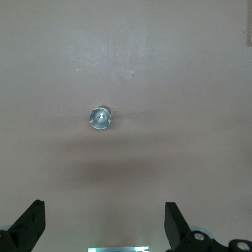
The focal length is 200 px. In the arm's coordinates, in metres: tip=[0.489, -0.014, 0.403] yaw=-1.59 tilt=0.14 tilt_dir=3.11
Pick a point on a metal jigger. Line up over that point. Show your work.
Metal jigger: pixel (100, 118)
Where the gripper would land: (115, 116)
Gap right in the picture: about -0.031 m
Gap up in the picture: about 0.017 m
Picture right, in the arm's axes = (cos(yaw), sin(yaw)) = (cos(-1.59), sin(-1.59)) = (-0.019, -1.000)
Picture up, in the arm's axes = (-sin(yaw), cos(yaw)) = (1.000, -0.019)
Move = gap right * picture right + gap up * picture up = -0.031 * (-0.019, -1.000) + 0.017 * (1.000, -0.019) = (0.018, 0.031) m
Goal = tip + move = (0.489, -0.014) + (0.018, 0.031) = (0.507, 0.017) m
Length of the move = sqrt(0.018^2 + 0.031^2) = 0.036 m
Already lined up (within 0.02 m)? 0.036 >= 0.02, so no
